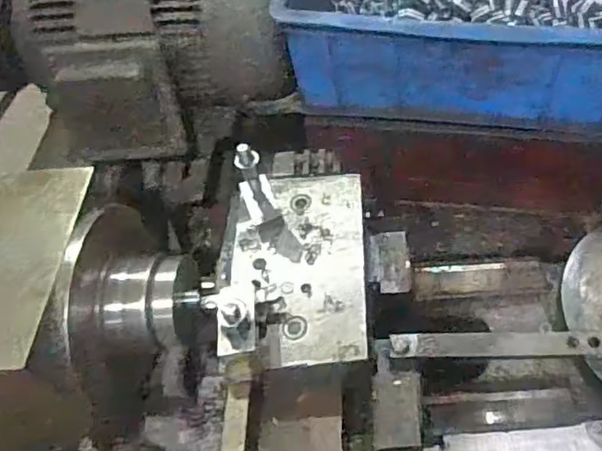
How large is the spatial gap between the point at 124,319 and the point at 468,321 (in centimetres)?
30.8

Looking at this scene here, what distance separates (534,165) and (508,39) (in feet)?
0.618

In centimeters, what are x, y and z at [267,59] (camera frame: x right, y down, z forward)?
(-3.7, -18.9, 66.3)

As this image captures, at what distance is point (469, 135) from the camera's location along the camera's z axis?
0.655 m

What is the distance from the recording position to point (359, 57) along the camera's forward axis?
1.943 ft

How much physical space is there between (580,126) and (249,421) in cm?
43.8

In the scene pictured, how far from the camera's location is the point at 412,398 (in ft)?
1.652

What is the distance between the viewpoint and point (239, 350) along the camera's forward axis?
1.474 feet

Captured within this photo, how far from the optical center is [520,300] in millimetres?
569

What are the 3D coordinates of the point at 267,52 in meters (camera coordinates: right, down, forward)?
(-0.037, -0.196, 0.658)

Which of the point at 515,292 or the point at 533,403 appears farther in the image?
the point at 515,292

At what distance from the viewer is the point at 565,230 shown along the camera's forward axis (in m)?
0.702

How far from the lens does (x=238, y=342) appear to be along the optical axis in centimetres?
44.8

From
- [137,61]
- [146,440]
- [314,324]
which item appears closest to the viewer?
[314,324]

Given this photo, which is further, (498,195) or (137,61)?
(498,195)

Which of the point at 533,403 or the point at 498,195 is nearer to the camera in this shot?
the point at 533,403

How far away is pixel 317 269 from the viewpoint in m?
0.519

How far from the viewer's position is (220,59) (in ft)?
2.176

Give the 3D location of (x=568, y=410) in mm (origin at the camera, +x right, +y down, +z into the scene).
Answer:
(226, 155, 497)

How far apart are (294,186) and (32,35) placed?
0.358 metres

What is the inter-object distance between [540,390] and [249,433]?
0.241 metres

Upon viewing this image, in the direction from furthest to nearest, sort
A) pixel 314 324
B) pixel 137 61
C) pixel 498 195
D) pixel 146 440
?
pixel 498 195 > pixel 137 61 > pixel 146 440 > pixel 314 324

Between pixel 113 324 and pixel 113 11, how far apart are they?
0.354 meters
